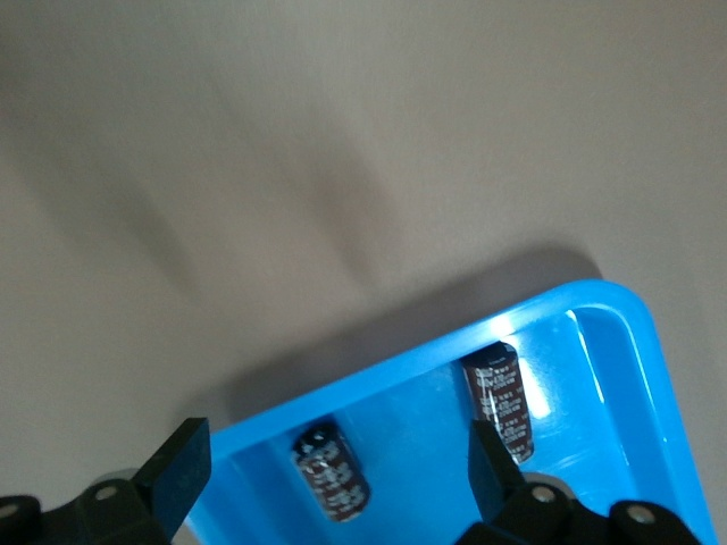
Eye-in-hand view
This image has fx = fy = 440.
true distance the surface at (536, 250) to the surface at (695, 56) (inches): 4.5
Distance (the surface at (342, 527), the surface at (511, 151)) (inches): 9.6
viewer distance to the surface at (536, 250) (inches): 9.0
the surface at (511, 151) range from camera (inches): 8.4
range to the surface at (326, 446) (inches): 9.2
